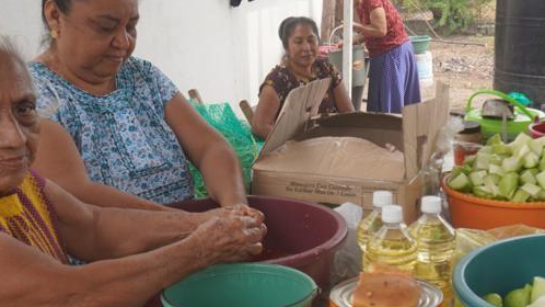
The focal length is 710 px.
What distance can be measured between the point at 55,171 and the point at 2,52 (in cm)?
61

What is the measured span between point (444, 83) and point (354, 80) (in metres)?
5.82

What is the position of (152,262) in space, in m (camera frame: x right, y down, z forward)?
(-0.22, 0.20, 1.35)

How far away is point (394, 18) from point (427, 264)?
19.8ft

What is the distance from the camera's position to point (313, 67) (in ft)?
15.9

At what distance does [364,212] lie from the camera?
2.07 meters

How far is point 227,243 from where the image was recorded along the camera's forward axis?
1.42 meters

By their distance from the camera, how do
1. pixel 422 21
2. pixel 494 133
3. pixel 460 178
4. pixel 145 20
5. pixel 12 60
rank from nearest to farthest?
1. pixel 12 60
2. pixel 460 178
3. pixel 494 133
4. pixel 145 20
5. pixel 422 21

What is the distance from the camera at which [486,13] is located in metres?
15.8

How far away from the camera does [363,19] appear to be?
730 centimetres

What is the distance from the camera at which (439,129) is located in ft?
7.86

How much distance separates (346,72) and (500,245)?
5468 millimetres

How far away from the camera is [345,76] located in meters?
6.93

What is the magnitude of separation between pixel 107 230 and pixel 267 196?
20.8 inches

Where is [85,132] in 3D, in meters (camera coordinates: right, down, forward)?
(-0.53, -0.06, 2.12)

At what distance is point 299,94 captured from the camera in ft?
7.96

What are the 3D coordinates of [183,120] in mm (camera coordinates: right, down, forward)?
(-286, -109, 2370)

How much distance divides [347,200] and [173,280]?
0.84 meters

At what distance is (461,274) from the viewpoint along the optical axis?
136 cm

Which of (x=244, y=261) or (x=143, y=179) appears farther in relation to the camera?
(x=143, y=179)

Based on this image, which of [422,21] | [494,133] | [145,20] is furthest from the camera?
[422,21]

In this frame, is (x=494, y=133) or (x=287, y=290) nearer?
(x=287, y=290)

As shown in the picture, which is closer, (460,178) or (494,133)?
(460,178)
